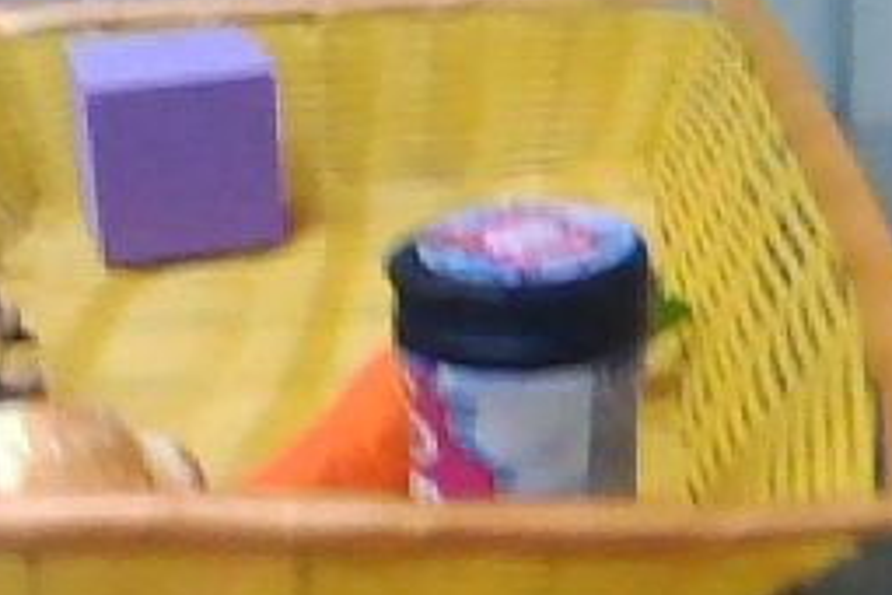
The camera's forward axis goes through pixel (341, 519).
how far is the carrot from the camera along each axis (x right, y down, z forward)? give three numbers in inches.
(0.0, -0.6, 14.2)
How is the jar positioned relative to the camera? Give its x, y, z in inches, where the axes are x right, y down, z forward.
(1.2, -1.5, 11.8)
